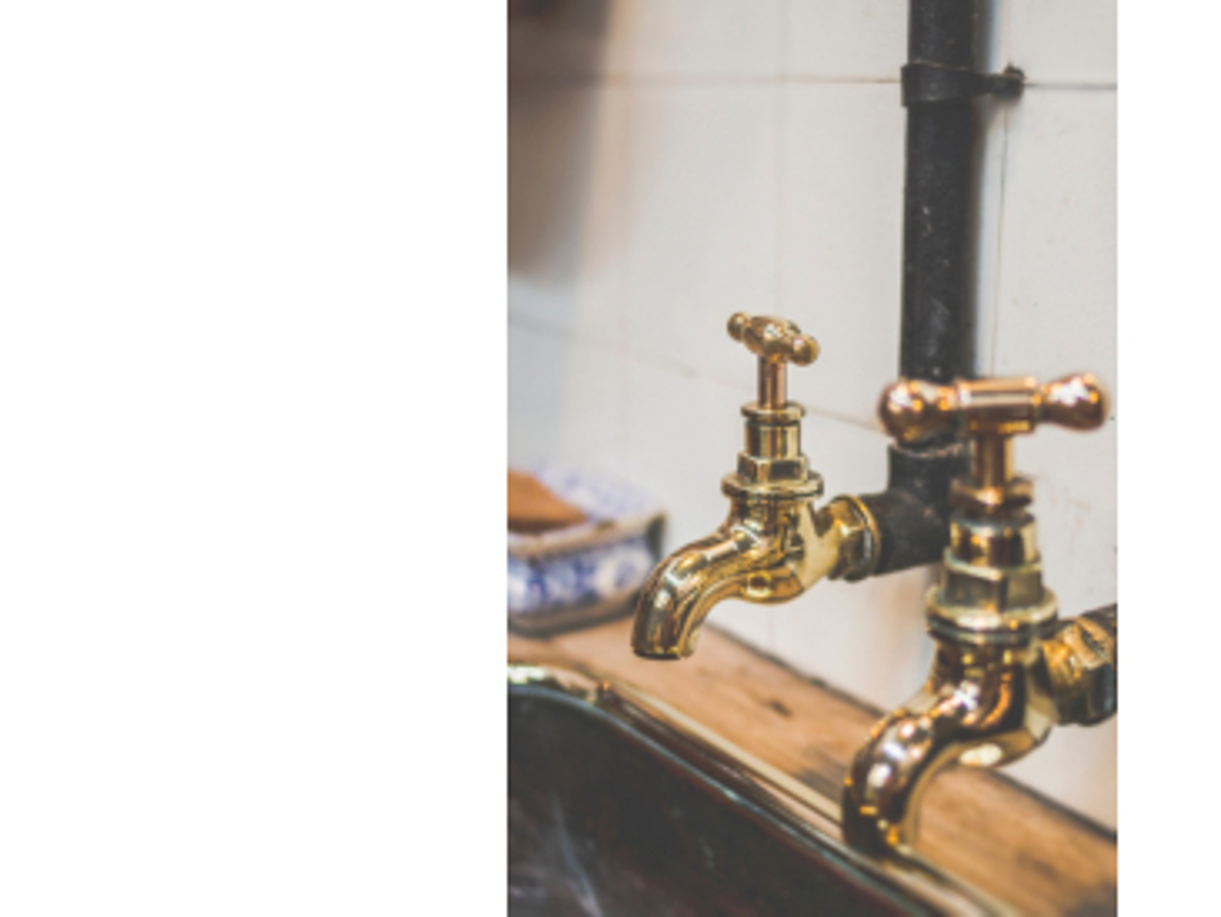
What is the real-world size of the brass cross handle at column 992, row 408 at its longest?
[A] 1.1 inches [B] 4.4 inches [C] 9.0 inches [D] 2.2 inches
D

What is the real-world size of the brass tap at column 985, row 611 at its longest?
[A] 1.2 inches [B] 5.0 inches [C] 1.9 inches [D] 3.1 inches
B

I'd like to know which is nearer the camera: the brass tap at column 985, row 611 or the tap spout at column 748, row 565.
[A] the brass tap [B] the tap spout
A

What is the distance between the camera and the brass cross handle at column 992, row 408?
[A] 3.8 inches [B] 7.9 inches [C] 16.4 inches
C

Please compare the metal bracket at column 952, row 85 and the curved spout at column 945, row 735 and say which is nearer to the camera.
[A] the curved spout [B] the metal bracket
A

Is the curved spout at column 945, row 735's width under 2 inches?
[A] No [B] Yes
B

